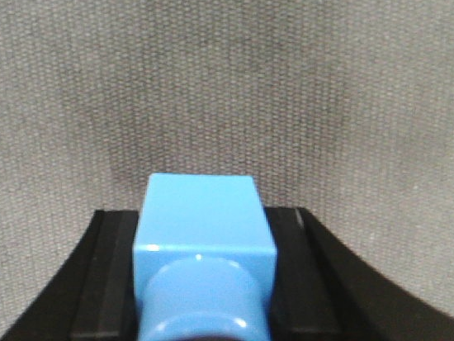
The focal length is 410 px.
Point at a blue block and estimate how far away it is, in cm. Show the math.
Location: (204, 259)
Edge pixels: (134, 257), (276, 257)
Span in pixels = 276 − 134 = 142 px
True span ≈ 2.7 cm
Distance from the camera = focal length × true span ÷ span in pixels = 410 × 2.7 ÷ 142 = 7.8 cm
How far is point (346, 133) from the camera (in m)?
0.149
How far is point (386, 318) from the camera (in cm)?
6.5
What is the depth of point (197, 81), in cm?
14.7
